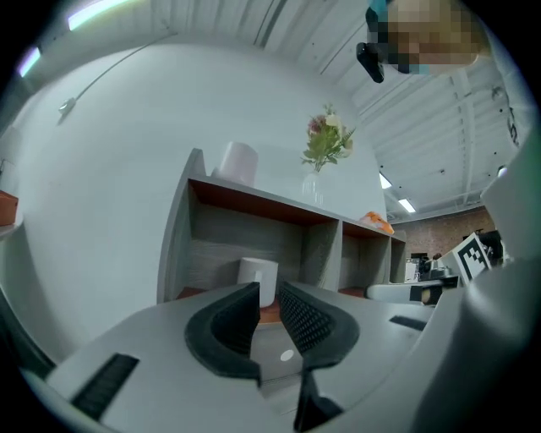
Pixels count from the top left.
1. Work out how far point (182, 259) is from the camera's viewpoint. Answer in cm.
Its depth is about 21.2 cm.
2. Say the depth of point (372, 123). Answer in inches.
52.6 in, roughly.
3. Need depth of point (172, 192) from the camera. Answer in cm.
Maybe 27.1 cm.
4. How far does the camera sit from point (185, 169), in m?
I'd estimate 0.169 m.
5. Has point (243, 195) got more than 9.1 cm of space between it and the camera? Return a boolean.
true
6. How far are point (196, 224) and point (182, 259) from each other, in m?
Roughly 0.090 m in a straight line.
